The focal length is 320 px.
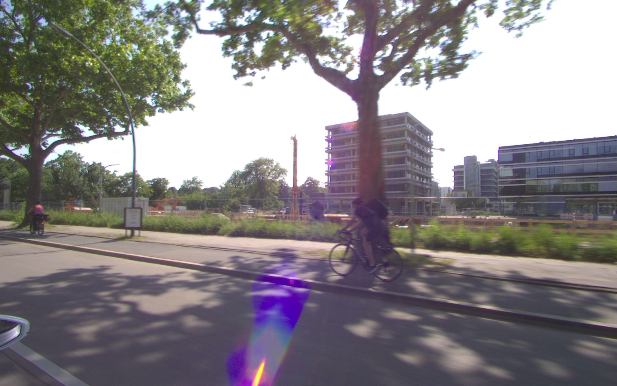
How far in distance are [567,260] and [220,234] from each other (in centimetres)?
1391

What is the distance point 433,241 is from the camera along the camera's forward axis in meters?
11.0

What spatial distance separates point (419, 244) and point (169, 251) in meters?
8.75

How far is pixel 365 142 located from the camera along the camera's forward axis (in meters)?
8.60

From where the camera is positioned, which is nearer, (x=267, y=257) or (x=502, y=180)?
(x=267, y=257)

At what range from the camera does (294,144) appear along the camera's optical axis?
66582 millimetres

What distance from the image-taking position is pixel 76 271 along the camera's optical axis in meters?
7.93

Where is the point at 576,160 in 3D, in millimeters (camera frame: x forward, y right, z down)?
(71026, 60214, -8199)

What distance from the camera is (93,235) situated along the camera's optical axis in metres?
15.8

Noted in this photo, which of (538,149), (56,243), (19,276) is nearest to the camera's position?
(19,276)

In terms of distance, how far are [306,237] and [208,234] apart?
5922 millimetres

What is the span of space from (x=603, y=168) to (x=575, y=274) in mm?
84963

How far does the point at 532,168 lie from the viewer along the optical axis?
248 feet

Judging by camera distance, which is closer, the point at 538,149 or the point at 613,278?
the point at 613,278

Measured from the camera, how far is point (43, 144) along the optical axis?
2526 cm

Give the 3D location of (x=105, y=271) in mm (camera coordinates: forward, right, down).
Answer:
(7982, -5133, 1756)

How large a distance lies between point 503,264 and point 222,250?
8.30m

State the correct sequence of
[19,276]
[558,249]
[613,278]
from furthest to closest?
1. [558,249]
2. [19,276]
3. [613,278]

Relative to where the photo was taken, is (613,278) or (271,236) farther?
(271,236)

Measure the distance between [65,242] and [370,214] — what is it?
1349cm

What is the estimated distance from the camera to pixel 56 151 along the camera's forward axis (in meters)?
21.8

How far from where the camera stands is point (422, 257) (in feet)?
28.3

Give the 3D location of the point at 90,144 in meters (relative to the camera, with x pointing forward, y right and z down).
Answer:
(23.30, -16.16, -3.87)
